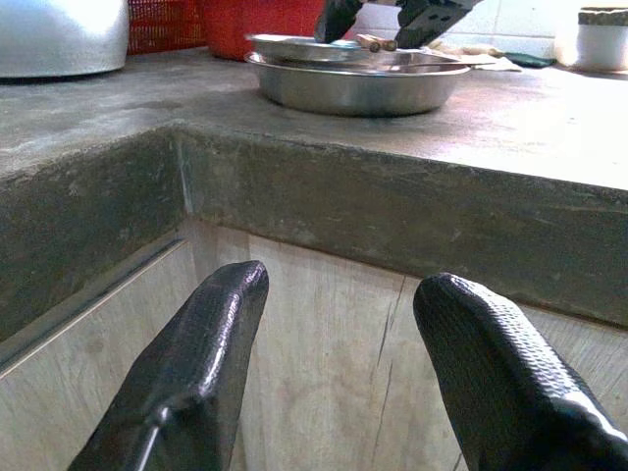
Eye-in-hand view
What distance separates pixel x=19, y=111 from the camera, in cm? 29.0 cm.
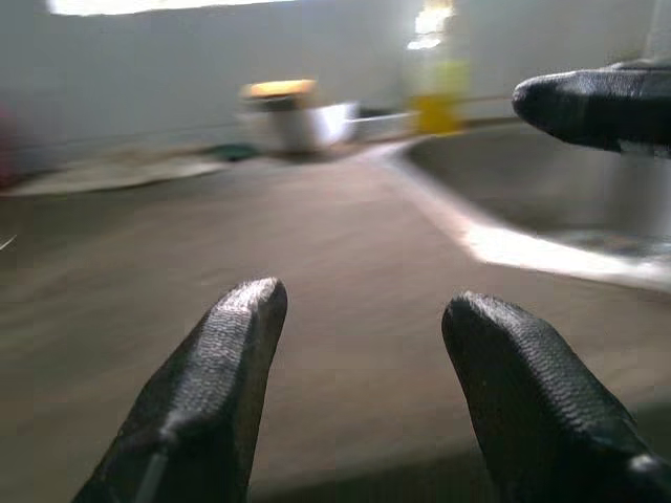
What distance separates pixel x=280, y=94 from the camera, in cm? 49.6 cm.
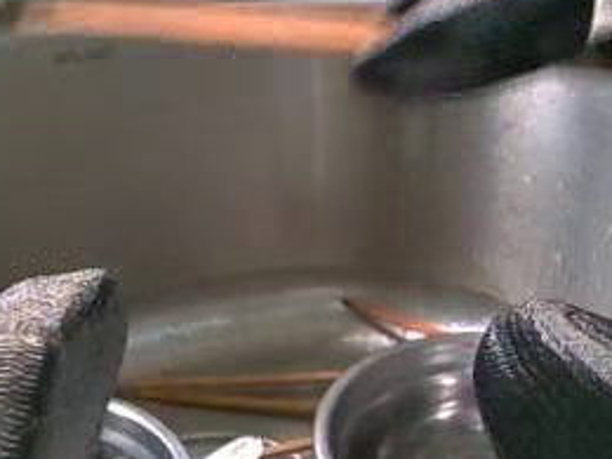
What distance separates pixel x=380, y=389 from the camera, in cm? 46.3 cm.
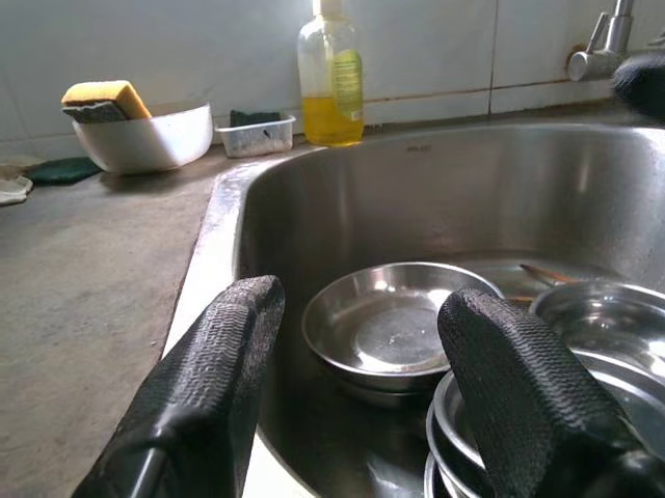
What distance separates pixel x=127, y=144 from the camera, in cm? 39.2 cm.
